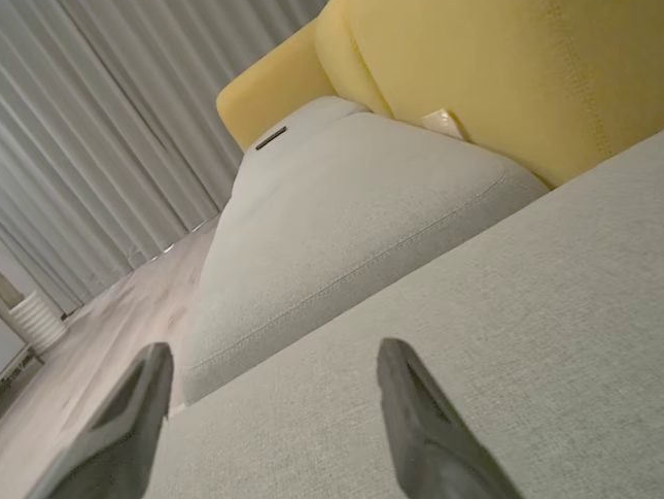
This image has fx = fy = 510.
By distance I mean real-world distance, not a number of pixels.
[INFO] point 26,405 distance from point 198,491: 2.57 m
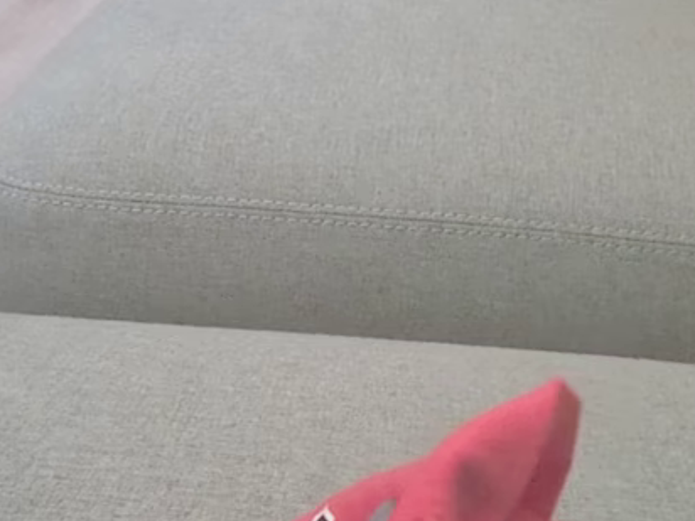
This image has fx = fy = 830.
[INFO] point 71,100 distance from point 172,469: 0.34 m
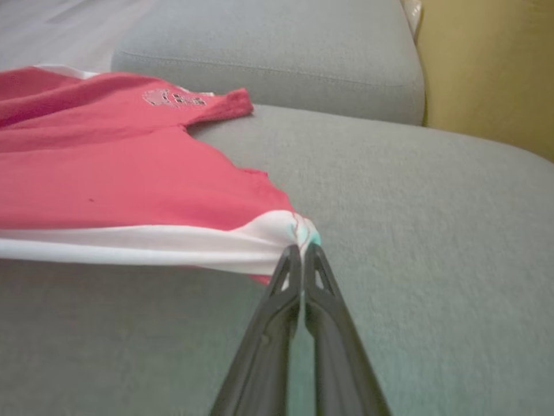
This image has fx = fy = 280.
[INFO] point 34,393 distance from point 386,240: 0.22 m
